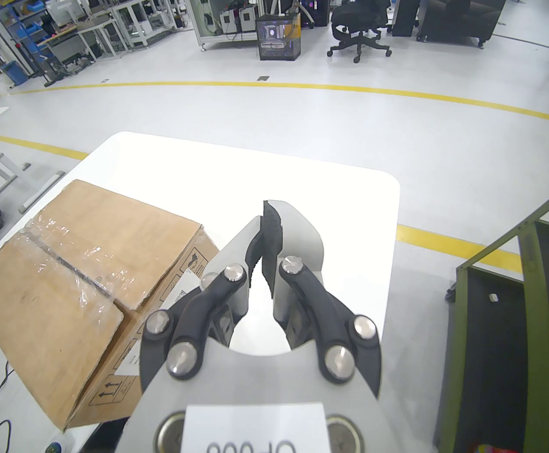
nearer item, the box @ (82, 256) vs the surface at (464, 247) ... The box @ (82, 256).
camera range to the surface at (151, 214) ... 28 centimetres.
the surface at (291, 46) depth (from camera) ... 225 centimetres.
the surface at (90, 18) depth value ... 303 centimetres.
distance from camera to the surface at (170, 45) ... 334 centimetres.
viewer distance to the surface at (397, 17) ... 232 centimetres.
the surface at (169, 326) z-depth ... 7 centimetres.
